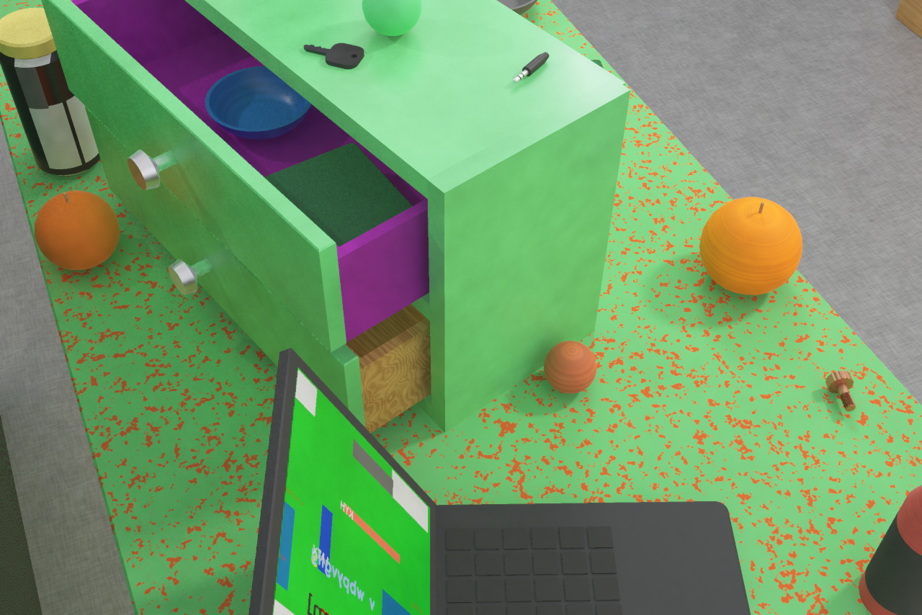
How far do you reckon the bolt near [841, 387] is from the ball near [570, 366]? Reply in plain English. Somewhere around 0.207 m.
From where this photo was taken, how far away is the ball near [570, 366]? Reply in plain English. Estimated at 0.807 m.
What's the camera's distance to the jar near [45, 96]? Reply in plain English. Roughly 0.927 m.
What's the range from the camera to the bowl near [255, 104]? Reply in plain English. That's 0.858 m.
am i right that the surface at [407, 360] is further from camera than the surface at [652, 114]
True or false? False.
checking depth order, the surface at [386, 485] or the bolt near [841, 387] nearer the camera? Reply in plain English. The surface at [386, 485] is nearer.
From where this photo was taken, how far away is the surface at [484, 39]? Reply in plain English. I'd say 0.742 m.
